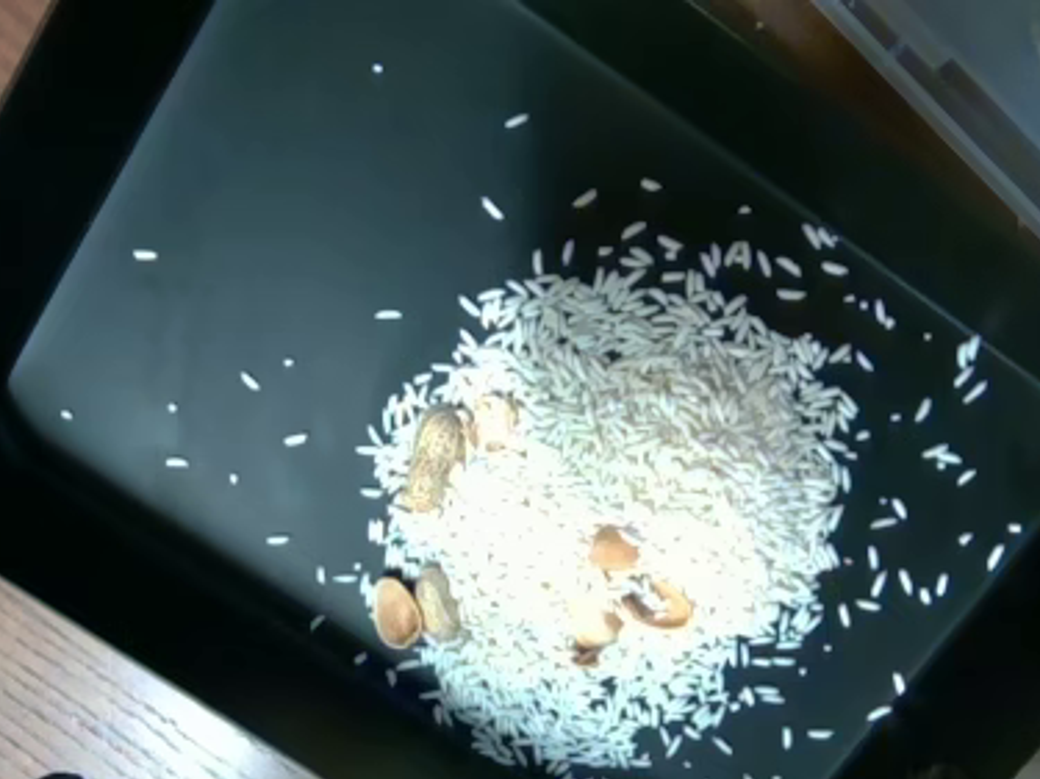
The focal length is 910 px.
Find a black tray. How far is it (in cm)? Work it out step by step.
Pixel: (312, 167)
Endpoints: (321, 772), (769, 68)
Apparent span = √((769 − 321)² + (772 − 68)²) = 834 px
Physical span ≈ 18.8 cm
Depth = focal length × physical span / apparent span = 910 × 18.8 / 834 = 20.5 cm
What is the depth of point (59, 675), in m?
0.26
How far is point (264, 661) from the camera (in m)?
0.24
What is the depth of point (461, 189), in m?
0.22
